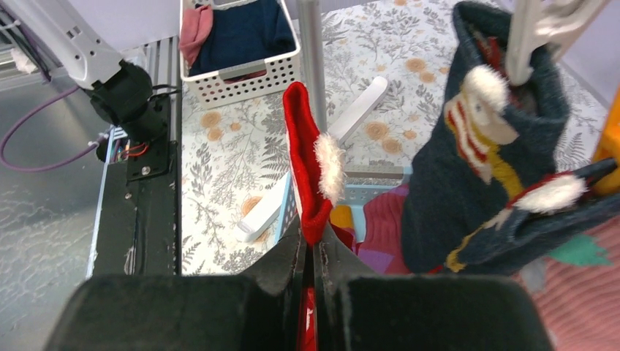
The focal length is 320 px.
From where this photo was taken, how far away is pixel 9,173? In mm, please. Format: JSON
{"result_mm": 564}
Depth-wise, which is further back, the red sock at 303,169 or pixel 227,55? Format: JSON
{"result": "pixel 227,55"}
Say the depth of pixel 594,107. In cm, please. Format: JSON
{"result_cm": 51.3}
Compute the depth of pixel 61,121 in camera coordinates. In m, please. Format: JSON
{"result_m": 0.626}
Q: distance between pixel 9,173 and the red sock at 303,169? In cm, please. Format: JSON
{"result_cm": 70.8}
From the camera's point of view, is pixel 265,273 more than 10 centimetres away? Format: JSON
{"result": false}
